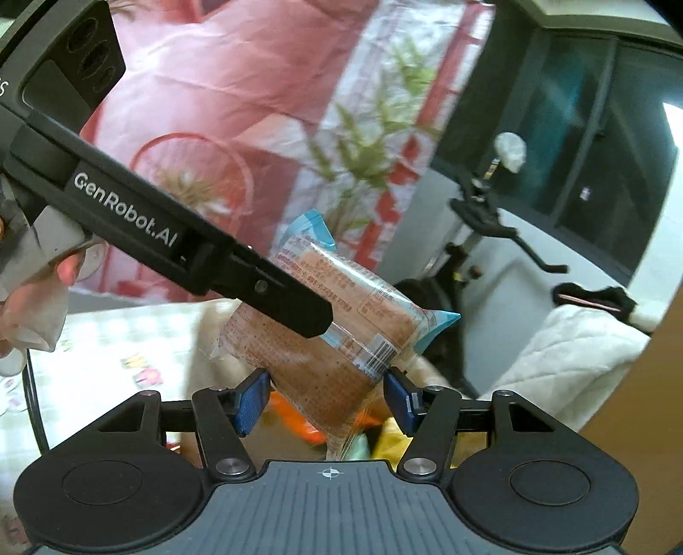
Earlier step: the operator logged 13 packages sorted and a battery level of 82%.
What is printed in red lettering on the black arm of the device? The lettering on the black arm is white rather than red, and it reads "GenRobot.AI".
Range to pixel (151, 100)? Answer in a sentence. Pixel (151, 100) lies at roughly 26.5 inches from the camera.
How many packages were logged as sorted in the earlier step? 13 packages
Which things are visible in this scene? The view includes a black gripper, a plastic package, a patterned tablecloth, a hanging printed with plants, an exercise bike, a window and a white quilted item.
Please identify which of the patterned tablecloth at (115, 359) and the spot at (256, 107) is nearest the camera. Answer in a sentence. Comparing how far the patterned tablecloth at (115, 359) and the spot at (256, 107) are from the camera, the nearer is the patterned tablecloth.
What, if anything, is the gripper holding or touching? The gripper is holding a clear plastic package with brown contents, printed text and a barcode.
